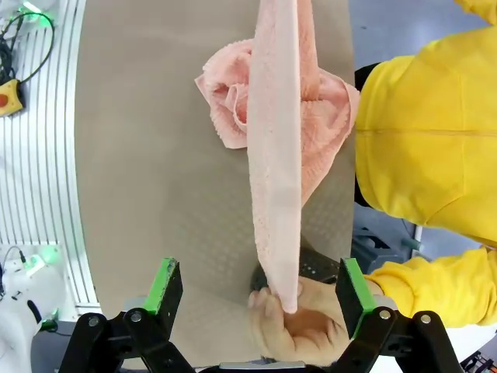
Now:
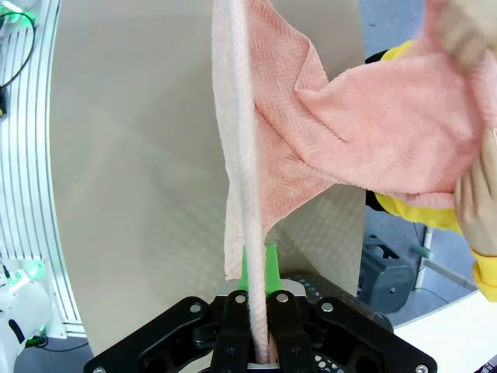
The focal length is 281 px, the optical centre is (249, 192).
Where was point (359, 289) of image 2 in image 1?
hidden
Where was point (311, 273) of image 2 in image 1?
[308, 250]
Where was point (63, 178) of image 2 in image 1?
[88, 164]
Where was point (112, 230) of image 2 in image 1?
[133, 210]
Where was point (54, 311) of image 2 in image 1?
[68, 294]
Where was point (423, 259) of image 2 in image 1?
[414, 251]
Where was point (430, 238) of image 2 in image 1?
[420, 233]
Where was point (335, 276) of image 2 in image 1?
[329, 253]
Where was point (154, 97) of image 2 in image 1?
[173, 94]
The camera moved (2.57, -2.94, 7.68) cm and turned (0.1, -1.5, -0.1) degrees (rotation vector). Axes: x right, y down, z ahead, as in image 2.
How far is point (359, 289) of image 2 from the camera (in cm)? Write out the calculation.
In image 1: hidden, so can't triangulate
Estimated depth ~ 124.4 cm
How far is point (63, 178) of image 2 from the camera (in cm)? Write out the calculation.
In image 1: (88, 164)
Lens distortion: too large to triangulate
Estimated depth ~ 42.1 cm
